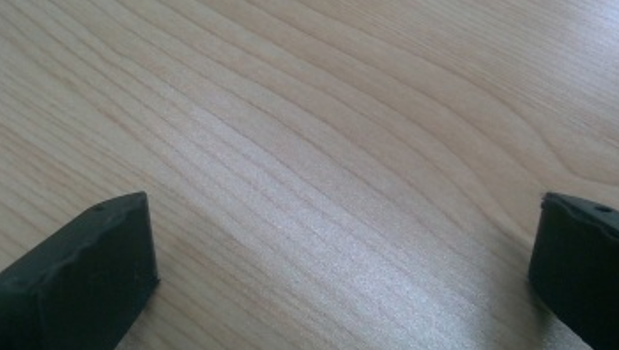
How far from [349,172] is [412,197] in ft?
0.06

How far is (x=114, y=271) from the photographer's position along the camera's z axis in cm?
6.9

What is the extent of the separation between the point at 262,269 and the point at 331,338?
0.078ft

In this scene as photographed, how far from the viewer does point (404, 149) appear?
0.11 m

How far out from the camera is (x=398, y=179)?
109 mm

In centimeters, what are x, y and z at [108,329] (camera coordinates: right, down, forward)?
(-3.6, 2.8, 6.8)

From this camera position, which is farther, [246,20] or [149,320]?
[246,20]

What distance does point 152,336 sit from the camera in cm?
9.0

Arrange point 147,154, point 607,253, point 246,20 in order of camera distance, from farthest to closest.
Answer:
1. point 246,20
2. point 147,154
3. point 607,253

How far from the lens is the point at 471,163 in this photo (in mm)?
111

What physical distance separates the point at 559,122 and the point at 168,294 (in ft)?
0.40

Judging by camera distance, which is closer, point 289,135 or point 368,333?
point 368,333

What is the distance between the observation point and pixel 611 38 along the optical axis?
0.13m

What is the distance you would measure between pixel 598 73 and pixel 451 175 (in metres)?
0.07

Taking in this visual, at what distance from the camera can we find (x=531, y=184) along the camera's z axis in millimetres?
108

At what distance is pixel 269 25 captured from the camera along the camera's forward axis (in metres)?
0.14

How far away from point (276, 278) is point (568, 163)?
9.0 centimetres

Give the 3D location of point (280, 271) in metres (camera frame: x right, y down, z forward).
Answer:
(-0.007, 0.025, 0.097)

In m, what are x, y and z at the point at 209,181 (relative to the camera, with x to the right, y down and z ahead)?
(-0.028, 0.002, 0.109)

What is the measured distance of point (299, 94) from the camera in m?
0.12

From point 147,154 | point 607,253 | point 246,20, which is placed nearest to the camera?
point 607,253

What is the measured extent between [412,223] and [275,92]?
5.8cm

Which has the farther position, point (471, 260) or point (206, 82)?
point (206, 82)
